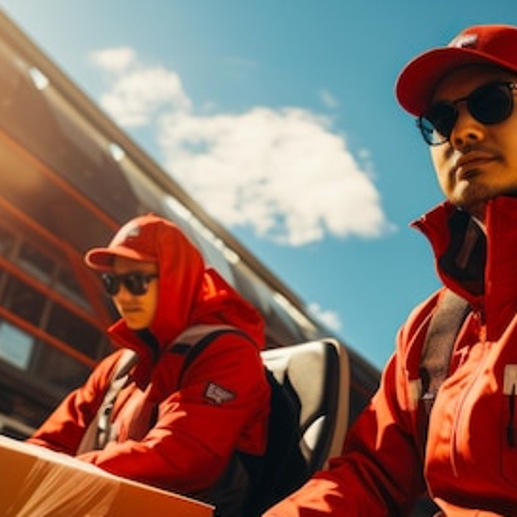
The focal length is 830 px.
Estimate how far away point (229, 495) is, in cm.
188.4
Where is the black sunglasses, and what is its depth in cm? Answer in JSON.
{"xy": [477, 105], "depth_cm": 119.5}
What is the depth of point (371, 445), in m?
1.222
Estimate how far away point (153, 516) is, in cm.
110.2
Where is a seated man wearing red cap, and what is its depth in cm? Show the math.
Pixel: (168, 372)
Edges: (157, 216), (176, 491)
Size in pixels = √((176 - 157)² + (491 - 216)²) = 276 px
Real size ≈ 68.2 cm
Distance = focal length × real size / size in pixels = 830 × 68.2 / 276 = 205.1 cm
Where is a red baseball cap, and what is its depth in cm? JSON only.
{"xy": [479, 52], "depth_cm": 119.4}
